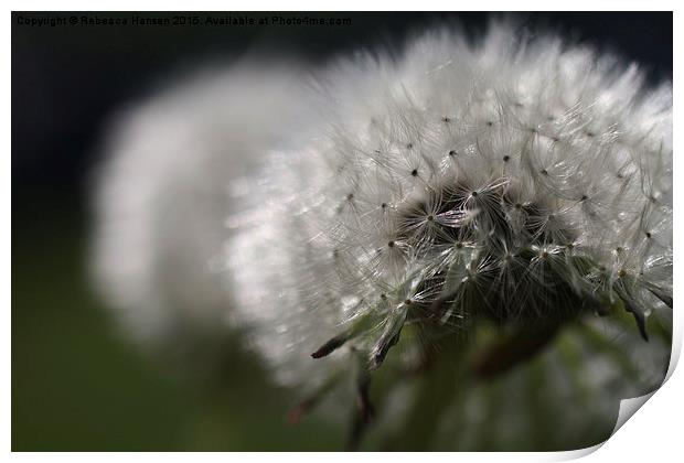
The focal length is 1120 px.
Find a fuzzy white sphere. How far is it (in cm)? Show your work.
Position in the image: (457, 200)
Edge pixels: (232, 269), (669, 133)
Size in pixels = √((669 − 232)² + (269 − 133)²) = 458 px
Real size ≈ 4.2 cm
Depth = focal length × real size / size in pixels = 1120 × 4.2 / 458 = 10.3 cm
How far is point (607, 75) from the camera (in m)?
0.108
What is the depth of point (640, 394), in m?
0.110
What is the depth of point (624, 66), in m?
0.109
